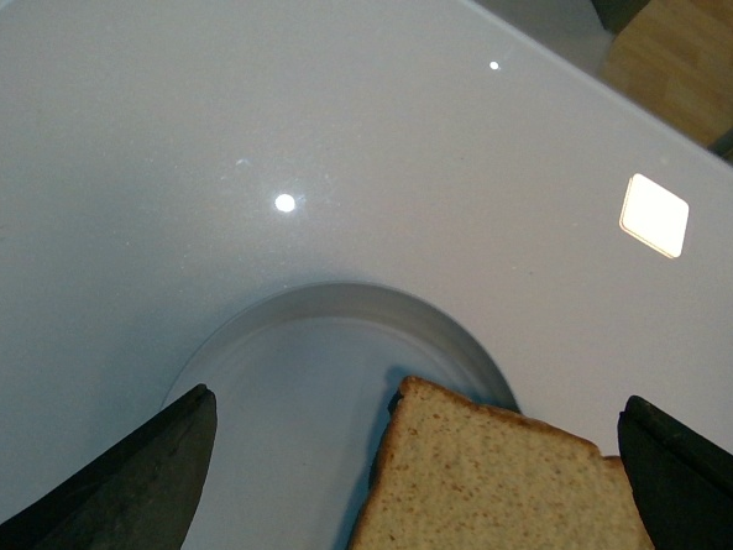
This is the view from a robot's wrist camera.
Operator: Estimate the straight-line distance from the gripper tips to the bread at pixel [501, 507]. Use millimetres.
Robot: 175 millimetres in a straight line.
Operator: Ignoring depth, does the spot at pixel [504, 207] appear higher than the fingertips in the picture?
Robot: Yes.
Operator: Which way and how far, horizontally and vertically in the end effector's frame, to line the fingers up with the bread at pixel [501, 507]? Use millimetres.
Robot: Move the gripper 56 millimetres to the right and 142 millimetres down.
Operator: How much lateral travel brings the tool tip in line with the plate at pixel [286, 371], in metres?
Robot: 0.056 metres to the left or so.
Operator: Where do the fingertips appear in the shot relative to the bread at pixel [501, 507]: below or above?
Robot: The fingertips appear above the bread at pixel [501, 507] in the shot.
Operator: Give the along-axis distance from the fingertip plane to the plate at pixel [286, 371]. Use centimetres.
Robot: 14.0 centimetres from the fingertips.
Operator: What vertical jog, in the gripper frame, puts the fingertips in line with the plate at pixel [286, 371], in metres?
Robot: The up/down move of the end effector in its own frame that lines it up with the plate at pixel [286, 371] is 0.099 metres down.
